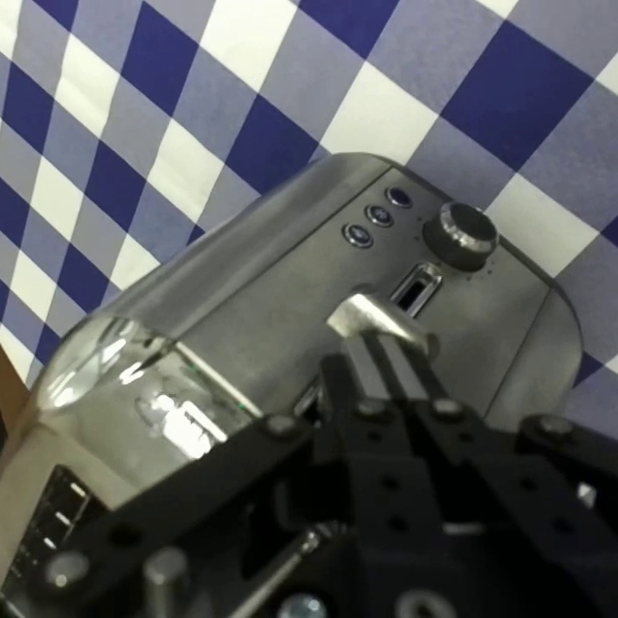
Query: If the photo were cut along a vertical line running between the toaster and the round knob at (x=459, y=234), which piece would hold the round knob, the left or right one?
(1) right
(2) left
Result: 1
Query: Were the round knob swapped with the toaster, would the round knob move toward the left side of the frame?
(1) no
(2) yes
Result: 2
